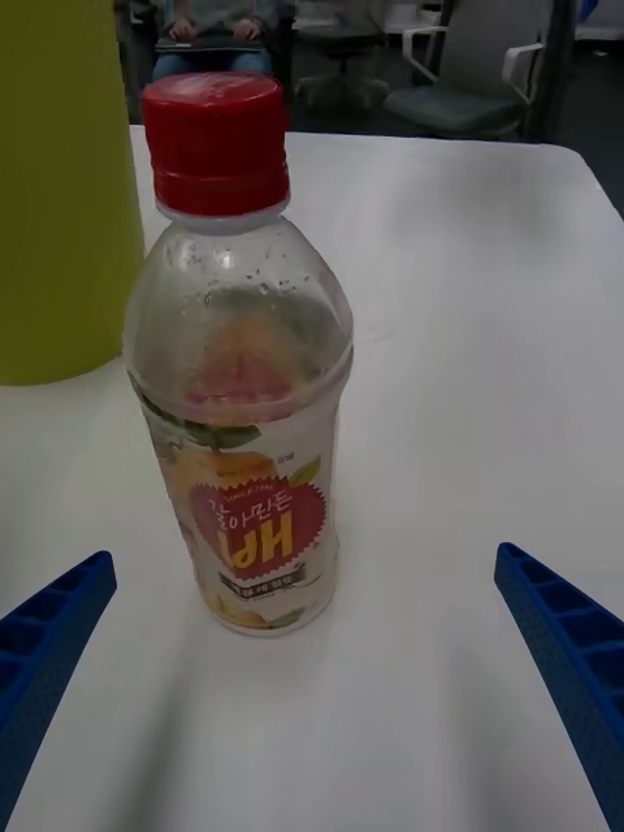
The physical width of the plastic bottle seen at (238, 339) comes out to 6.3 centimeters.
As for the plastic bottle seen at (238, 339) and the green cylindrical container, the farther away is the green cylindrical container.
